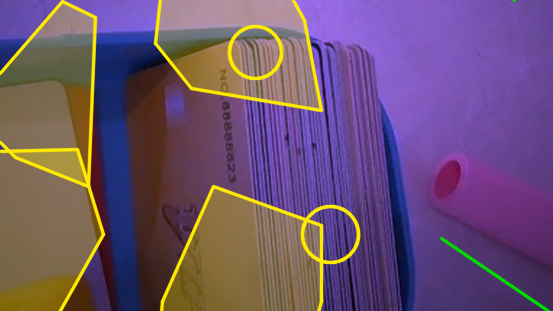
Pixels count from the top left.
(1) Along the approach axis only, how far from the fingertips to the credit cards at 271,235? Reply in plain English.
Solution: 2.7 cm from the fingertips.
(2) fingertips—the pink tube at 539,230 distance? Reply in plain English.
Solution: Something like 15.3 cm.
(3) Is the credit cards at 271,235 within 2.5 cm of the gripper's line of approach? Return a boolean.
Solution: true
